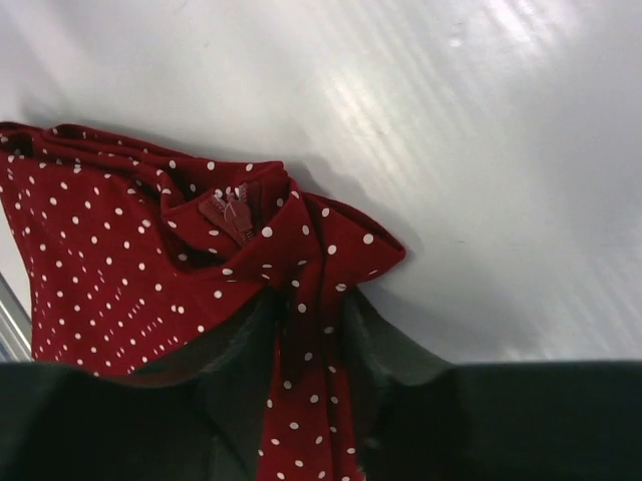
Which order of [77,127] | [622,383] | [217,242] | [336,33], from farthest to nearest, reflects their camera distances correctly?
[77,127], [217,242], [336,33], [622,383]

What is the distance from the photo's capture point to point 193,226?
0.144m

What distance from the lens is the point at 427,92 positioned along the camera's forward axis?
111 mm

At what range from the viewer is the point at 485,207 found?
0.113 meters

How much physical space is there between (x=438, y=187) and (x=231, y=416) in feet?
0.275

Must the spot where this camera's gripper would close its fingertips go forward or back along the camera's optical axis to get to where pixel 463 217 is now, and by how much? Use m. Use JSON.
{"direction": "back", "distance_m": 0.032}

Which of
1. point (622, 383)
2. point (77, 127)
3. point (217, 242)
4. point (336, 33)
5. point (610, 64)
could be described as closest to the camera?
point (622, 383)

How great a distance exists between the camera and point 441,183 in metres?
0.117

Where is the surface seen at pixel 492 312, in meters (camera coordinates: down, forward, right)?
(0.021, 0.122, 0.052)

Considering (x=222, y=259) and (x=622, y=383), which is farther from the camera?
(x=222, y=259)

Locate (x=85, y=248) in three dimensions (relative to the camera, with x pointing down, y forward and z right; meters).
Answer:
(0.002, 0.183, -0.110)

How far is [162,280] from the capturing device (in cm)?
16.8

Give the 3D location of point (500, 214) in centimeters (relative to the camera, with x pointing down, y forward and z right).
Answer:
(-0.8, 11.1, 5.0)

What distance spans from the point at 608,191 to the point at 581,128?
0.056 feet

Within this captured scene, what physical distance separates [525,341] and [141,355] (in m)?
0.172

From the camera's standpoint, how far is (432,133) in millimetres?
114

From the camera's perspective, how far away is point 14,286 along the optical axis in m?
0.319

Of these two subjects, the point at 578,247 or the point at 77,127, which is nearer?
the point at 578,247

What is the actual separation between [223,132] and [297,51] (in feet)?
0.146

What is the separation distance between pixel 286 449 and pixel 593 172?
0.454 feet

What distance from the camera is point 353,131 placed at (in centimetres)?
12.6

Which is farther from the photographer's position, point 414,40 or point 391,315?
point 391,315

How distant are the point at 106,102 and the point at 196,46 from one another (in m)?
0.065

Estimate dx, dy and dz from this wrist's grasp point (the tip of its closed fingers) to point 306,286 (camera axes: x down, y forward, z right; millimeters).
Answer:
(-5, -14, 0)

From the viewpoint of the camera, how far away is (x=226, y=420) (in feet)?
0.226

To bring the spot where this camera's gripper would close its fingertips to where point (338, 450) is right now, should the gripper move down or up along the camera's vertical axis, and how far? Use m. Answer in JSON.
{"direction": "down", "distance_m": 0.059}

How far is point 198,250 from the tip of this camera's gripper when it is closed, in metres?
0.046
